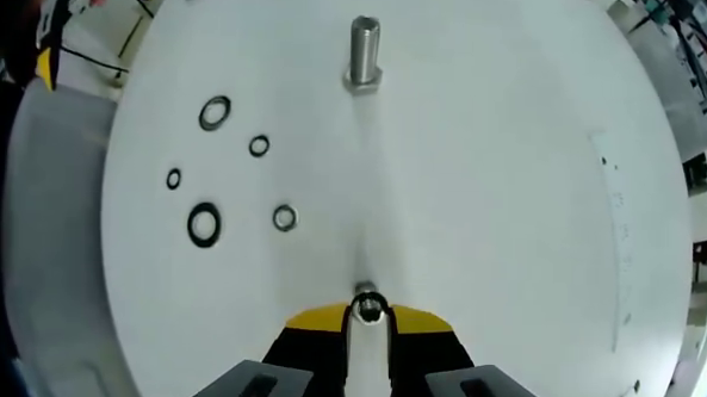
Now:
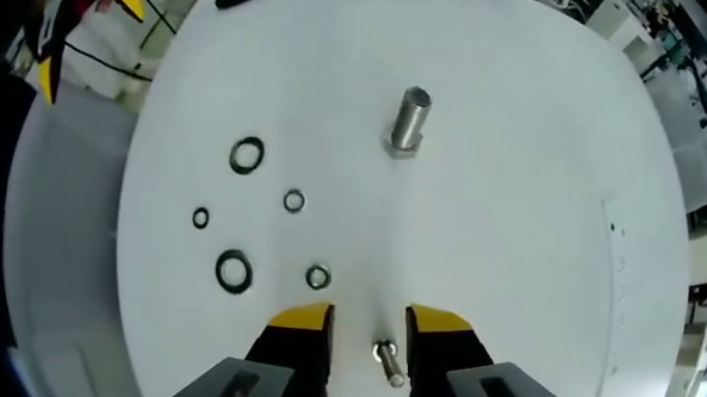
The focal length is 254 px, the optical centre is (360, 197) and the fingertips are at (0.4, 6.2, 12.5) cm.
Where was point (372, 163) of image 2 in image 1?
[334, 102]
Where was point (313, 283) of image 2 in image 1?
[280, 224]
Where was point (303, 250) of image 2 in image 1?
[269, 192]
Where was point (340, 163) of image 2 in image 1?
[302, 106]
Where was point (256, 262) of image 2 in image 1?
[225, 212]
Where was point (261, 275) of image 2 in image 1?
[230, 224]
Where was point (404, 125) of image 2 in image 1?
[359, 56]
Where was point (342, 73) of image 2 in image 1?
[303, 29]
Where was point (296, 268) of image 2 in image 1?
[263, 211]
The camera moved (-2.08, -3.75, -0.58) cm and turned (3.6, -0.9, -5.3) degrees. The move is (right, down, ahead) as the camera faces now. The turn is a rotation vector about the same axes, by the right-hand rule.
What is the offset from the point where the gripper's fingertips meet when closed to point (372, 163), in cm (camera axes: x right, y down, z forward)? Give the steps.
Same point in image 1: (334, 102)
Lens distortion: too large to triangulate
Depth by eye ≈ 20.2 cm
Right of the camera = (x − centre x) × depth ÷ focal length = (372 − 360) × 20.2 ÷ 254 = 1.0 cm
Down from the camera = (y − centre y) × depth ÷ focal length = (163 − 197) × 20.2 ÷ 254 = -2.7 cm
Offset = (right, down, depth) − fingertips = (1.0, -2.7, 20.2) − (0.4, 6.2, 12.5) = (0.6, -8.9, 7.7) cm
Between the fingers? no
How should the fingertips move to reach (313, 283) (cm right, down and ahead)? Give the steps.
Same point in image 1: (280, 224)
Lens distortion: small
Corrected for the turn = (280, 224) rotated by (-3.6, 0.9, 5.3) degrees = (281, 233)
Parallax in y = 233 − 283 = -50 px
Pixels from centre = 233 − 197 = 36 px
Depth = (focal length × move down − pixels from centre × move ahead) ÷ parallax = (254 × (-3.75) − 36 × (-0.58)) ÷ (-50) = (-952.5 − (-20.88)) ÷ (-50) = -931.62 ÷ (-50) = 18.6 cm
Right of the camera ≈ -3.6 cm
Down from the camera ≈ 6.7 cm
Offset = (right, down, depth) − fingertips = (-3.6, 6.7, 18.6) − (0.4, 6.2, 12.5) = (-4.0, 0.5, 6.1) cm
Between the fingers? no
